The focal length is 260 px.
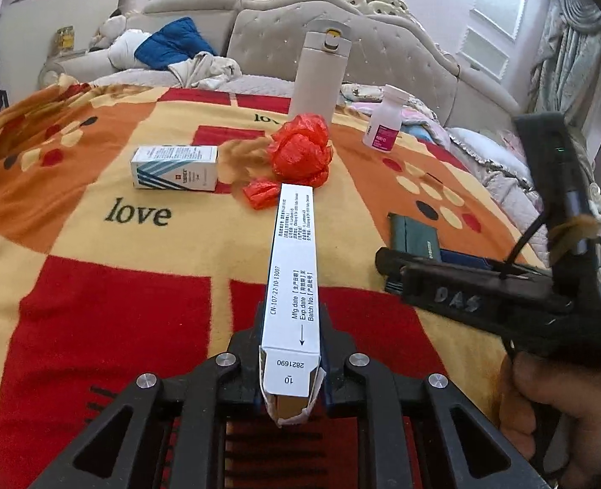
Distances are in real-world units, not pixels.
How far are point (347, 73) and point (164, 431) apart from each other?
1.644 meters

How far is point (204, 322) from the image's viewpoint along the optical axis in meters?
0.125

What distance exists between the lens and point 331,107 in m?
0.332

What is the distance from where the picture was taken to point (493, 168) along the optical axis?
1112 millimetres

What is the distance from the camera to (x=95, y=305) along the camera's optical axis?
0.362ft

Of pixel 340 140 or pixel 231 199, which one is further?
pixel 340 140

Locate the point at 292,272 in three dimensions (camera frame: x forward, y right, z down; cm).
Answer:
(9.7, -0.3, 1.1)

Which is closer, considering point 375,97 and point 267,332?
point 267,332

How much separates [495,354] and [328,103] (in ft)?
1.141

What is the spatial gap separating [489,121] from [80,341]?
2.264 m

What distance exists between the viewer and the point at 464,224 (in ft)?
0.915

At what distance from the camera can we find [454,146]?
1.371m

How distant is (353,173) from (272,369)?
257 millimetres

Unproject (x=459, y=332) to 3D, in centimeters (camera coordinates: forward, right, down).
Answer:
(15.7, 11.7, 6.3)

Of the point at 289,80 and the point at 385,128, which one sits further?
the point at 289,80

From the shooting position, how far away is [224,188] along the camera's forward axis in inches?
8.32

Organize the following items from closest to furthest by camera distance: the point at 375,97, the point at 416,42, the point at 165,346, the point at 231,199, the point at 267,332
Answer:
1. the point at 267,332
2. the point at 165,346
3. the point at 231,199
4. the point at 375,97
5. the point at 416,42

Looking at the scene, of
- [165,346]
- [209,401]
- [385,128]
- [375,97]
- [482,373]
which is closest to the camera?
[209,401]

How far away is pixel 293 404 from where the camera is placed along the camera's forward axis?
0.066 metres

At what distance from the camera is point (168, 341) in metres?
0.111

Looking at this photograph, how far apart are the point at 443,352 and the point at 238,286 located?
5.46 inches

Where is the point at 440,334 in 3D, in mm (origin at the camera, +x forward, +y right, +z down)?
(152, 96, 61)

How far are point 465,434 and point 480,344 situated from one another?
14.0 cm
